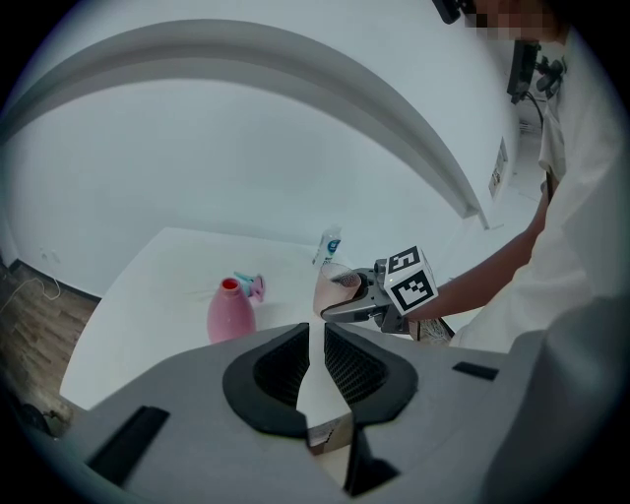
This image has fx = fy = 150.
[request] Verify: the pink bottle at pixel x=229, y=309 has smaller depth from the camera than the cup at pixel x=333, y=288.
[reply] yep
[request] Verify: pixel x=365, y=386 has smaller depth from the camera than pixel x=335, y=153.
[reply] yep
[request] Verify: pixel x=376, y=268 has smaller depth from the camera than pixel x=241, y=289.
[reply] nope
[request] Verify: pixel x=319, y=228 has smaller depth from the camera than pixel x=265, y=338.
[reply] nope
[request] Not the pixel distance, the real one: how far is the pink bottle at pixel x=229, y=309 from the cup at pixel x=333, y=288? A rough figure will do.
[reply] about 158 mm
